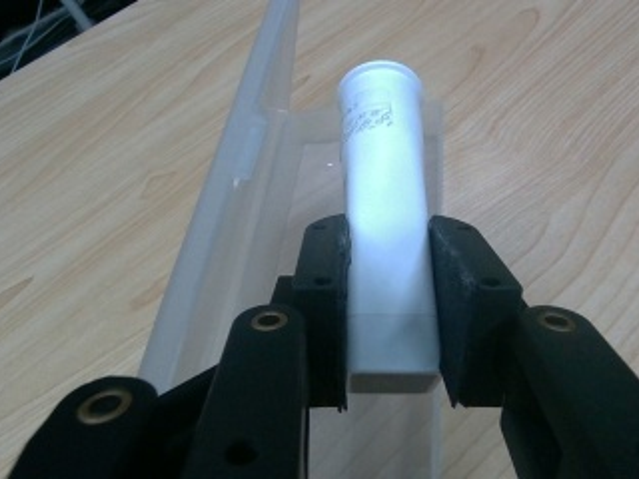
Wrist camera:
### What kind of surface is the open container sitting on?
A light wood-grain tabletop

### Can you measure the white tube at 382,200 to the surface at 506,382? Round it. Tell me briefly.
distance from the white tube at 382,200 to the surface at 506,382 is roughly 5 cm

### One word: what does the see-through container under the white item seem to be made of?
Plastic

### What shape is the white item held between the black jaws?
It's long and roughly cylindrical.

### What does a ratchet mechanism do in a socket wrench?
Lets it turn a fastener in one direction only

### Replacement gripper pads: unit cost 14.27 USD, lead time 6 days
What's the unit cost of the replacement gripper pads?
The replacement gripper pads cost 14.27 USD each.

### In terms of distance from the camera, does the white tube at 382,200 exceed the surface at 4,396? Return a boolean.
false

